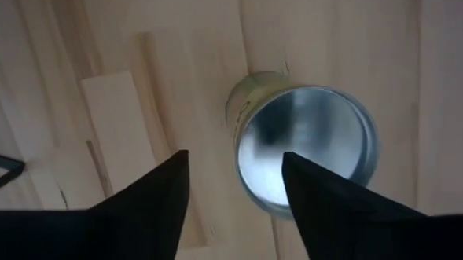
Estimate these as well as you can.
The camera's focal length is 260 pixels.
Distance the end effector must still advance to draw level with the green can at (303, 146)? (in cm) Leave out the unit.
1.5
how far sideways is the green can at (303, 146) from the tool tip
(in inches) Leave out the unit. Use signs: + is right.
1.2
